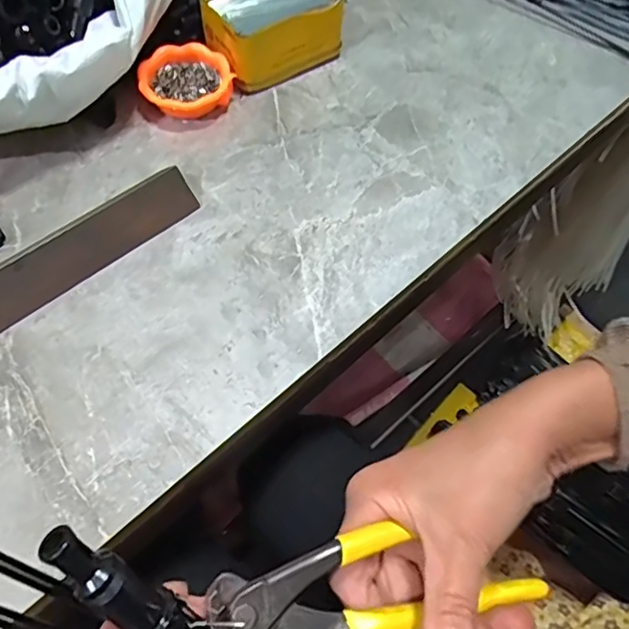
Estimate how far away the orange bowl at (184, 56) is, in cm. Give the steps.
Opposite edges: (136, 77), (235, 77)
Physical span ≈ 8.4 cm
Span in the image = 235 - 136 = 99 px
Focal length ≈ 590 px
Depth = focal length × physical span / span in the image = 590 × 8.4 / 99 = 50.1 cm
